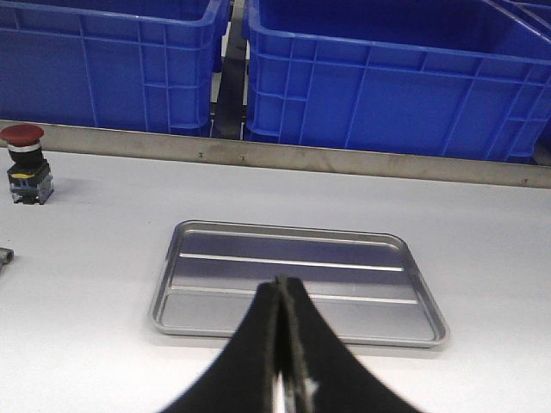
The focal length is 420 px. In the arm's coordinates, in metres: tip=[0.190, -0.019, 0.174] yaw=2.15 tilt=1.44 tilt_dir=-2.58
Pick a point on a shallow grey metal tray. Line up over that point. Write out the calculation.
Shallow grey metal tray: at (362, 279)
Spot straight below the gripper: below the picture
Offset right in the picture ≈ 0.091 m
Offset up in the picture ≈ 0.227 m
Picture right, in the arm's axes = (cos(yaw), sin(yaw)) = (cos(2.15), sin(2.15)) = (-0.547, 0.837)
Picture up, in the arm's axes = (-sin(yaw), cos(yaw)) = (-0.837, -0.547)
Move = offset right × picture right + offset up × picture up = 0.091 × (-0.547, 0.837) + 0.227 × (-0.837, -0.547) = (-0.240, -0.048) m
Goal = tip + move = (0.190, -0.019) + (-0.240, -0.048) = (-0.050, -0.067) m
Distance to move = √((-0.240)² + (-0.048)²) = 0.245 m
Lined up before moving (within 0.02 m)? 0.245 ≥ 0.02, so no
